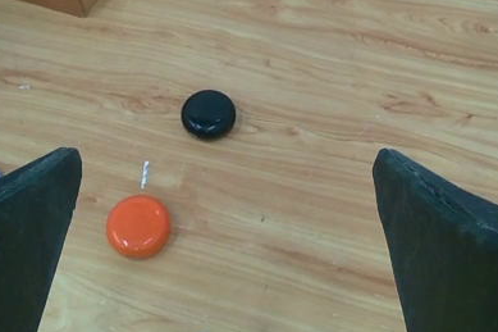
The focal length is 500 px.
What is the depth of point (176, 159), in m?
0.44
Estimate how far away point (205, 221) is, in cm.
40.5
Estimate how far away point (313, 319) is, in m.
0.36
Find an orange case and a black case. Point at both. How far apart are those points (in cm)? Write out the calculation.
Orange case: at (138, 226), depth: about 38.0 cm
Black case: at (209, 113), depth: about 44.4 cm
Gap in the image plane: about 9.7 cm
Depth gap = 44.4 - 38.0 = 6.4 cm
Distance = sqrt(gap in the image plane^2 + depth gap^2) = sqrt(9.7^2 + 6.4^2) = 11.6 cm
